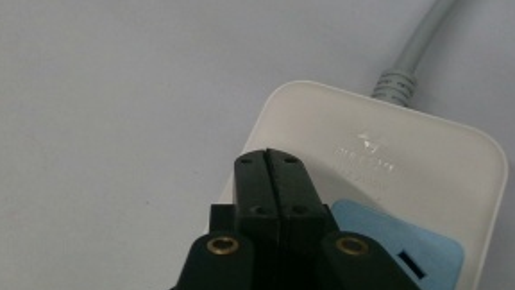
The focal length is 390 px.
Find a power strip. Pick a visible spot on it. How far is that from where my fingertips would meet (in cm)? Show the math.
Where the fingertips would meet: at (255, 176), depth ≈ 11.2 cm
Power strip: at (392, 158), depth ≈ 10.6 cm
Forward = object depth − fingertip depth = 10.6 − 11.2 = -0.6 cm
Right of the fingertips ≈ 3.7 cm
Down from the fingertips ≈ -0.5 cm
Total distance = √(forward² + right² + down²) = √((-0.6)² + 3.7² + (-0.5)²) = 3.8 cm
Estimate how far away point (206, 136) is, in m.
0.154
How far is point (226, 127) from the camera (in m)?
0.153
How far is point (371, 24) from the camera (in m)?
0.154
